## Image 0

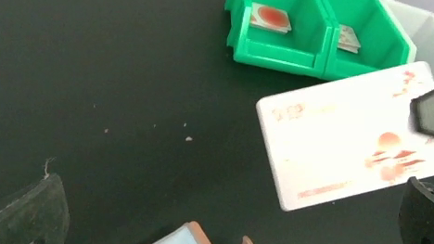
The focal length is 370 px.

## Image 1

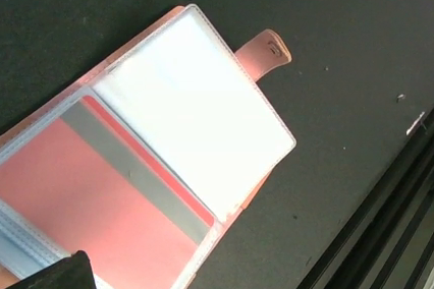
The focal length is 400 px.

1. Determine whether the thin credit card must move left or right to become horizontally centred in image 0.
left
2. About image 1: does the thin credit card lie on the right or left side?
left
